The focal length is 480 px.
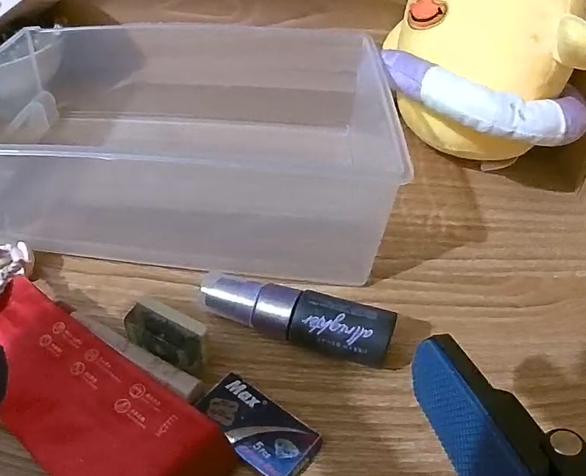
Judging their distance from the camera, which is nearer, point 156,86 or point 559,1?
point 559,1

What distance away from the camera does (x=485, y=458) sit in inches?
3.11

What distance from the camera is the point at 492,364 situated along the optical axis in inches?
8.43

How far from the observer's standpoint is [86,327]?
196mm

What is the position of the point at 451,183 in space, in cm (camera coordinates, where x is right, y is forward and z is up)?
(10.9, 31.4, 3.5)

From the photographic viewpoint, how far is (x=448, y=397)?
9.7cm

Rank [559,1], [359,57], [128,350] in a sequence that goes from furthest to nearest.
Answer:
[359,57]
[559,1]
[128,350]

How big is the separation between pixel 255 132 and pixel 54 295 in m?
0.184

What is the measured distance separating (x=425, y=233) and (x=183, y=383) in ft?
0.540

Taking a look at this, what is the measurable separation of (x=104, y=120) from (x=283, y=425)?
0.272 m

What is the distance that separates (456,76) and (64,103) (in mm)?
288

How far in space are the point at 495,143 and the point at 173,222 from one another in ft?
0.654

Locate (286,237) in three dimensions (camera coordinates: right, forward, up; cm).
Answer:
(-0.3, 22.0, 0.0)

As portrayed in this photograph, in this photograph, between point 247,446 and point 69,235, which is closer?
point 247,446

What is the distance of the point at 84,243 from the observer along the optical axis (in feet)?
0.765

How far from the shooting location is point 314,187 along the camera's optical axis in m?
0.196

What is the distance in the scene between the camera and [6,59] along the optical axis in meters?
0.275

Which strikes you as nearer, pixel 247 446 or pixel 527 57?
pixel 247 446

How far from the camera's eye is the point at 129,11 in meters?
0.379

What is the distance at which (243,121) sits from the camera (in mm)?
349

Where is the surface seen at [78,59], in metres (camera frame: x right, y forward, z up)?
(-0.156, 0.312, 0.133)

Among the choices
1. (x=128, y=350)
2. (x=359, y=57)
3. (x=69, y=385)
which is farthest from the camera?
(x=359, y=57)

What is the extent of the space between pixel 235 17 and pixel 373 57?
0.551ft
